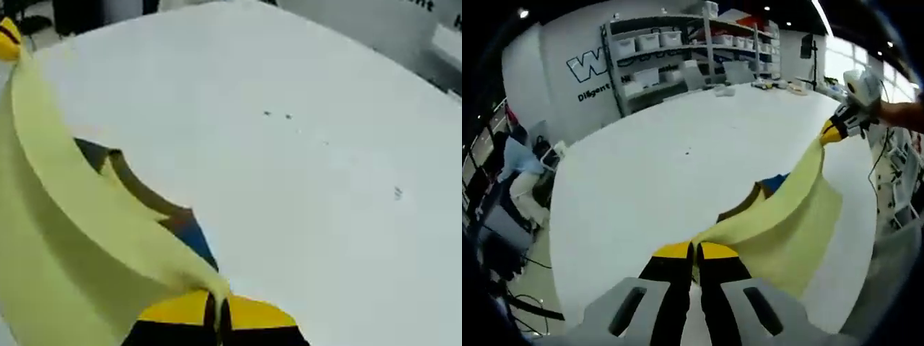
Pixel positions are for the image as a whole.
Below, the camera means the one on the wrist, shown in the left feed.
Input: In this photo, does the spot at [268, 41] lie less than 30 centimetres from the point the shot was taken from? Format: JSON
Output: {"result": false}
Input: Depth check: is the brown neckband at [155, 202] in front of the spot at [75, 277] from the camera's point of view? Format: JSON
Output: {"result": false}
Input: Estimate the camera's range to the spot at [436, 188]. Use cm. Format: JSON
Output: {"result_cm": 38.7}
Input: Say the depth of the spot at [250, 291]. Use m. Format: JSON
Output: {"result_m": 0.247}
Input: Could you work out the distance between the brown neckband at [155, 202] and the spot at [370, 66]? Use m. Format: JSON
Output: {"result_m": 0.657}
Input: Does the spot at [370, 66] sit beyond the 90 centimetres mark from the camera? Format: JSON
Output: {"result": false}
